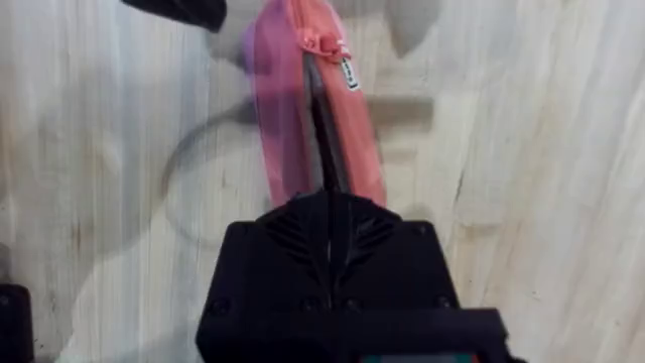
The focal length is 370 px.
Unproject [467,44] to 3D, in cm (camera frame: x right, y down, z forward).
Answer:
(11.7, -11.0, 30.8)

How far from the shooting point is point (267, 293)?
13.3cm

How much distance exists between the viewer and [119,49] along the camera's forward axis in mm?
296

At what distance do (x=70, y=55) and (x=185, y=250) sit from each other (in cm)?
18.7

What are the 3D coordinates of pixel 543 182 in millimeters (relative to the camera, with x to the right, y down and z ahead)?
(199, 5, 338)

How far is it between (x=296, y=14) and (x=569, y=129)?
0.869 feet

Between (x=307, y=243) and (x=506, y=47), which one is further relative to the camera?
(x=506, y=47)

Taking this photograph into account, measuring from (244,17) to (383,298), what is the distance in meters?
0.252

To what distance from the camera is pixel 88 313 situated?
0.348 metres

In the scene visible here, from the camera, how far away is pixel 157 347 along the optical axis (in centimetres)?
36.0

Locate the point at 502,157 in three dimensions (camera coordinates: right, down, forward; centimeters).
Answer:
(15.8, -1.7, 33.1)

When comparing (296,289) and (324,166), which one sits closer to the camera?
(296,289)

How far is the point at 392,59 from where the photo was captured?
30.8cm

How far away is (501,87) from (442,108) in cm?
5.3

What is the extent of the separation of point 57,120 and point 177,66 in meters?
0.111

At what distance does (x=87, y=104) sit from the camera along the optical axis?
0.999 ft

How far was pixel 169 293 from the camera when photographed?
34.7cm

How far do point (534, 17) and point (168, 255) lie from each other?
1.243ft

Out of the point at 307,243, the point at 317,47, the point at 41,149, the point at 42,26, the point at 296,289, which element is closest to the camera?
the point at 296,289

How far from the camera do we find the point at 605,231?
0.353m

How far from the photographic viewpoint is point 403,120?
1.048ft

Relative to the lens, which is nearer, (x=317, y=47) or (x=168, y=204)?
(x=317, y=47)

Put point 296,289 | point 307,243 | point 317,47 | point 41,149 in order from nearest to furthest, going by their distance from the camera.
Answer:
point 296,289 → point 307,243 → point 317,47 → point 41,149
